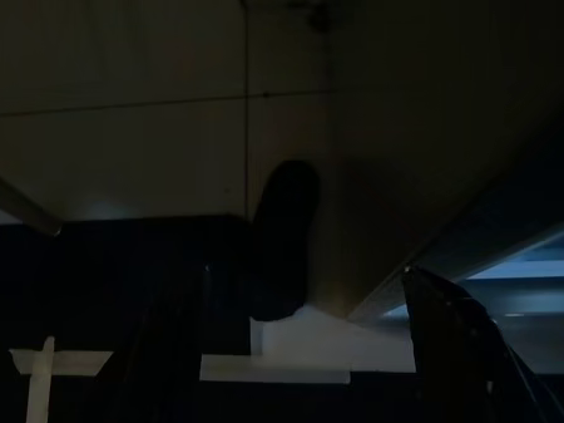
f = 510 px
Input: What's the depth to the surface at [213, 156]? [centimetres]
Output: 73.9 cm from the camera.
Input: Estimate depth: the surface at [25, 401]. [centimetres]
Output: 67.6 cm.
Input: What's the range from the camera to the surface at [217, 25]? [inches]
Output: It's 31.0 in away.
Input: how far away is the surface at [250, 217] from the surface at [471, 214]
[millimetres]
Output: Roughly 569 mm in a straight line.
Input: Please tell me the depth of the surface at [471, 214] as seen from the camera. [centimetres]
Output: I'd estimate 15.5 cm.
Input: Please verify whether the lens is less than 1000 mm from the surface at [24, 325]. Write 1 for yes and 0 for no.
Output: 1
